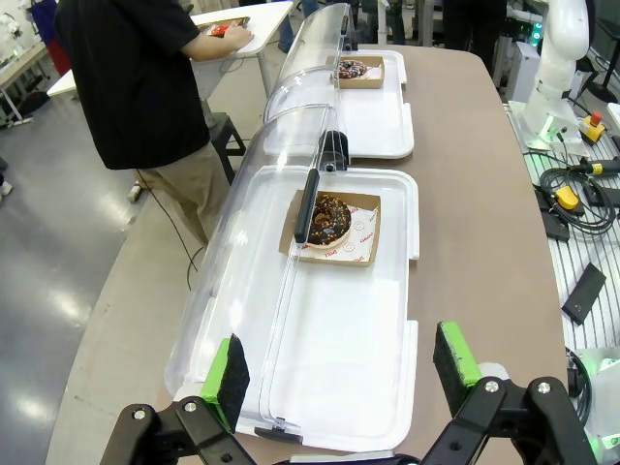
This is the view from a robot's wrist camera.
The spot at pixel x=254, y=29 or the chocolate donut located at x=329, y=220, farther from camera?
the spot at pixel x=254, y=29
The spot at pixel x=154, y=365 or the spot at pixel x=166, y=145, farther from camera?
the spot at pixel x=154, y=365
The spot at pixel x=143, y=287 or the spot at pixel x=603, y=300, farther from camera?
the spot at pixel x=143, y=287
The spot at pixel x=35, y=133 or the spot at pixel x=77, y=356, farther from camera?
the spot at pixel x=35, y=133
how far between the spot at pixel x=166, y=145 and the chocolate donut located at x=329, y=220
0.6 meters
